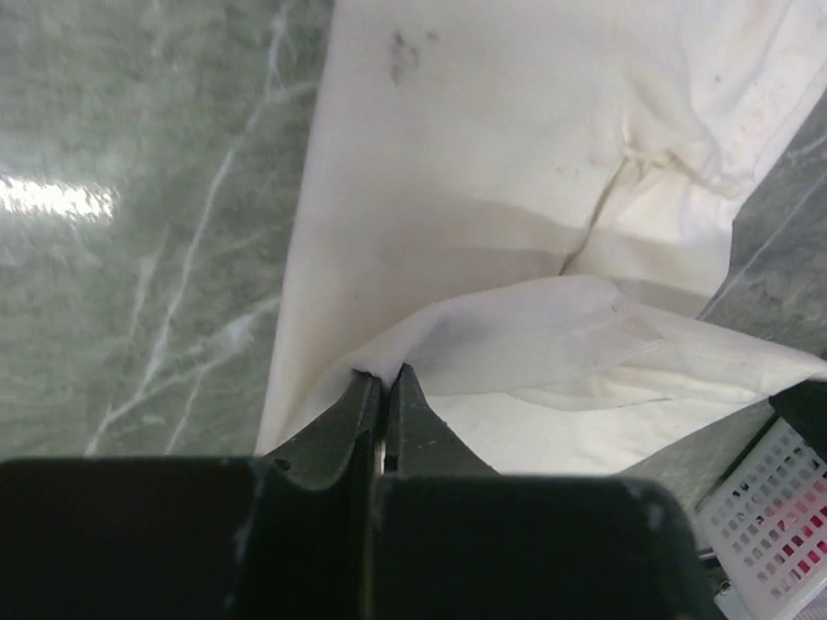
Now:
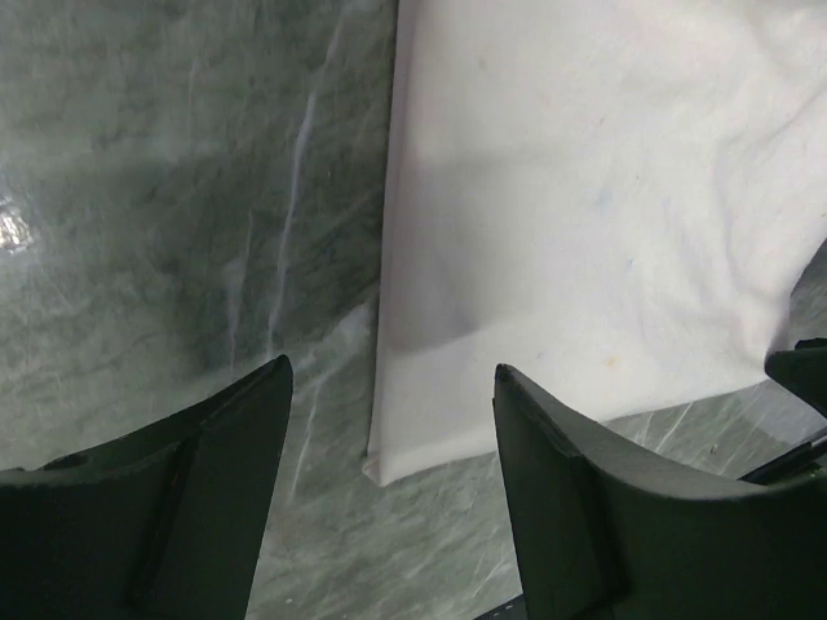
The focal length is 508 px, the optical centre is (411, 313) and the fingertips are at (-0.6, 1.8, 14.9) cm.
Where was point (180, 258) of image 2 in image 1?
[106, 244]
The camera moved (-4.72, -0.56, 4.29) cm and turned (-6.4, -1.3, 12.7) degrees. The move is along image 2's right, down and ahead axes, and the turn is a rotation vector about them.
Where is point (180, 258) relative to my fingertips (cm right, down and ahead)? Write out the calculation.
Match in image 1: (106, 244)
Lens distortion: small
Corrected for the turn = (106, 244) rotated by (6.4, 1.3, -12.7) degrees = (103, 255)
Disparity in x = 103 − 180 = -77 px
Pixels from centre = 103 − 411 = -308 px
Depth = (focal length × move right − pixels from centre × move ahead) ÷ disparity = (508 × (-4.72) − (-308) × 4.29) ÷ (-77) = (-2397.76 − (-1321.32)) ÷ (-77) = -1076.44 ÷ (-77) = 14.0 cm
Right of the camera = (x − centre x) × depth ÷ focal length = (180 − 411) × 14.0 ÷ 508 = -6.4 cm
Down from the camera = (y − centre y) × depth ÷ focal length = (258 − 313) × 14.0 ÷ 508 = -1.5 cm
Offset = (right, down, depth) − fingertips = (-6.4, -1.5, 14.0) − (-0.6, 1.8, 14.9) = (-5.8, -3.3, -0.9) cm
Between the fingers? no
